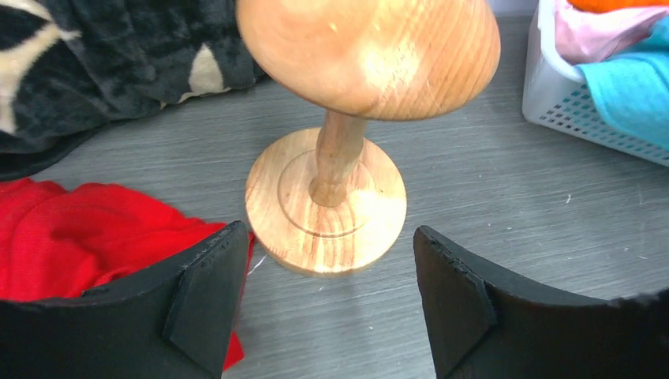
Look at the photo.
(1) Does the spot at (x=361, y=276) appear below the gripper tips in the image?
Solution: Yes.
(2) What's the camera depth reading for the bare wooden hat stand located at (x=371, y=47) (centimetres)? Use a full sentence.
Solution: The distance from the camera to the bare wooden hat stand located at (x=371, y=47) is 12.3 centimetres.
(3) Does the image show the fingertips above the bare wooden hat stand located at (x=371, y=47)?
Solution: No.
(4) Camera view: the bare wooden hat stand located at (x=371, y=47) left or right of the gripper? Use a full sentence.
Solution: Relative to my fingers, the bare wooden hat stand located at (x=371, y=47) is on my right.
